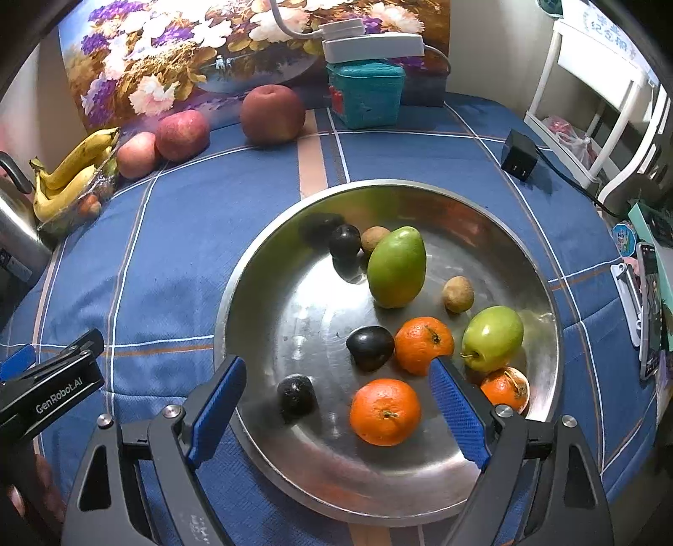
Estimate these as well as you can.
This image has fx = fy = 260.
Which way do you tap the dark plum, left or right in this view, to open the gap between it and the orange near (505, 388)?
Left.
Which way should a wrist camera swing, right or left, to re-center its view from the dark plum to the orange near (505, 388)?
Right.
